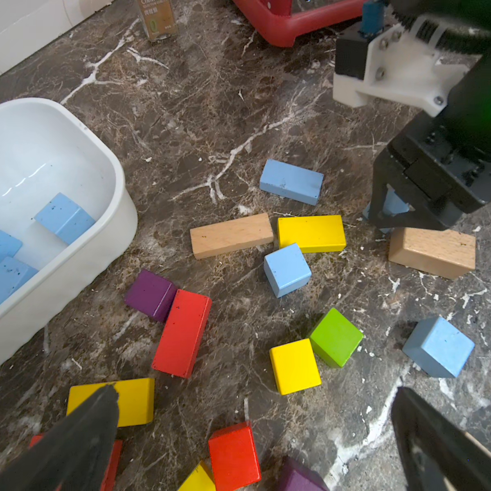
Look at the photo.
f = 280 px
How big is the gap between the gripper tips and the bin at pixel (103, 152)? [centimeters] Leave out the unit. 21.7
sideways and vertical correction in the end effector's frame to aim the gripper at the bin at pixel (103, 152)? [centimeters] 12.5 to the left, 4.9 up
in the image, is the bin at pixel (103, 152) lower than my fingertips no
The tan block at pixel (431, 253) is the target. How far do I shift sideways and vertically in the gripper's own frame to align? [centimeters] 14.7 to the right, 2.2 down
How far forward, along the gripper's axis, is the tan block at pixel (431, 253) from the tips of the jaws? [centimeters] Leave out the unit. 14.0
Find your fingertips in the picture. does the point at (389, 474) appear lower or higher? lower
